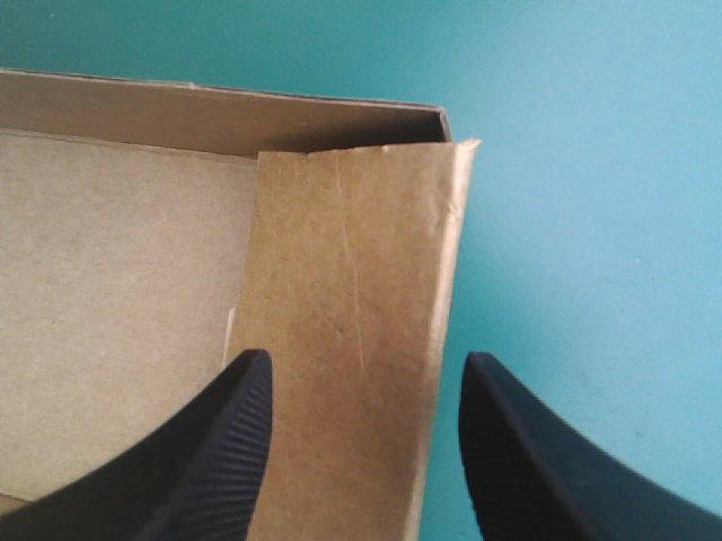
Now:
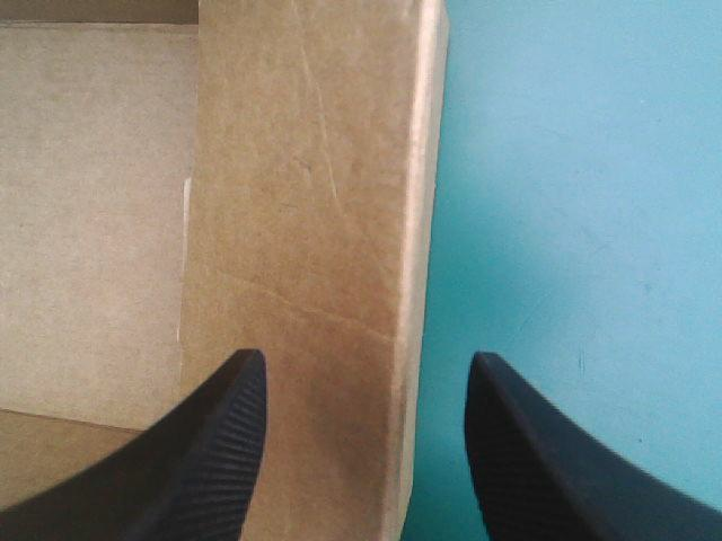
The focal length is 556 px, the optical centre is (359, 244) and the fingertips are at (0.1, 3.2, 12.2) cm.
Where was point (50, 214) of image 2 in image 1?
[82, 314]
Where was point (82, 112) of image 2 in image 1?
[123, 223]
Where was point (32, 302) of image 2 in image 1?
[55, 395]
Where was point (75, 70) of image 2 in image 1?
[120, 184]
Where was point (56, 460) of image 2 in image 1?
out of view
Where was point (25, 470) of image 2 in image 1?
out of view
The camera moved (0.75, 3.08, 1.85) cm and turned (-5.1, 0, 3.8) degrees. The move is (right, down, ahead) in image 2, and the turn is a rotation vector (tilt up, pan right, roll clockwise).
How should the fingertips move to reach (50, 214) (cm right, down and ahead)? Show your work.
In image 1: (82, 314)
Lens distortion: small
With the camera's turn undone = (82, 314) rotated by (5.1, 0, -3.8) degrees = (88, 282)
Parallax in y = 282 - 214 = 68 px
Pixels from centre = 282 - 244 = 38 px
Depth = (focal length * move down - pixels from centre * move ahead) / parallax = (556 * 3.08 - 38 * 1.85) / 68 = (1712.48 - 70.3) / 68 = 1642.18 / 68 = 24.1 cm
Right of the camera = (x - centre x) * depth / focal length = (50 - 359) * 24.1 / 556 = -13.4 cm
Down from the camera = (y - centre y) * depth / focal length = (214 - 244) * 24.1 / 556 = -1.3 cm
From the fingertips = (right, down, depth) - fingertips = (-13.4, -1.3, 24.1) - (0.1, 3.2, 12.2) = (-13.5, -4.5, 11.9) cm
Is that point where the fingertips would close? no
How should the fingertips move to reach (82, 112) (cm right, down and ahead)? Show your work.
In image 1: (123, 223)
Lens distortion: small
With the camera's turn undone = (123, 223) rotated by (5.1, 0, -3.8) degrees = (119, 189)
Parallax in y = 189 - 112 = 77 px
Pixels from centre = 189 - 244 = -55 px
Depth = (focal length * move down - pixels from centre * move ahead) / parallax = (556 * 3.08 - (-55) * 1.85) / 77 = (1712.48 - (-101.75)) / 77 = 1814.23 / 77 = 23.6 cm
Right of the camera = (x - centre x) * depth / focal length = (82 - 359) * 23.6 / 556 = -11.8 cm
Down from the camera = (y - centre y) * depth / focal length = (112 - 244) * 23.6 / 556 = -5.6 cm
From the fingertips = (right, down, depth) - fingertips = (-11.8, -5.6, 23.6) - (0.1, 3.2, 12.2) = (-11.9, -8.8, 11.4) cm
Is that point where the fingertips would close? no
